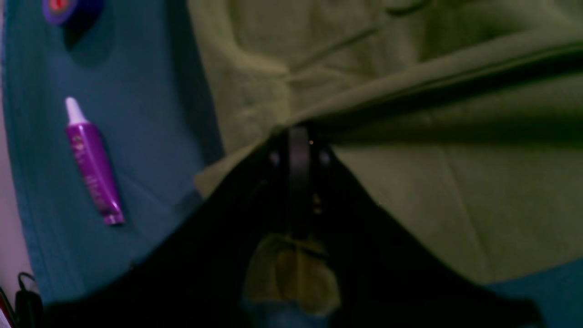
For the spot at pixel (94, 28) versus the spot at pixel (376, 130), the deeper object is the spot at pixel (94, 28).
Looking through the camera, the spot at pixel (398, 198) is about 4 inches away.
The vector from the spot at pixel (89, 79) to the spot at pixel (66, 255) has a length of 6 inches.
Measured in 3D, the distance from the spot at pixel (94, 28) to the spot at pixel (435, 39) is 8 inches.
